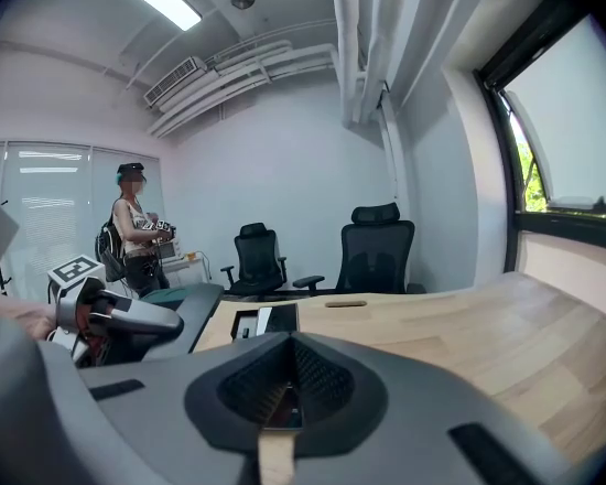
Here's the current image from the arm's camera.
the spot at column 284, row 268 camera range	1.6 m
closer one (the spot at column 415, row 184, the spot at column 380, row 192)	the spot at column 415, row 184
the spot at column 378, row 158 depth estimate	1.6 m
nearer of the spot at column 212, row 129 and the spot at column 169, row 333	the spot at column 169, row 333
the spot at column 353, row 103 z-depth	1.2 m
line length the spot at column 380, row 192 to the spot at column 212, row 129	2.3 m
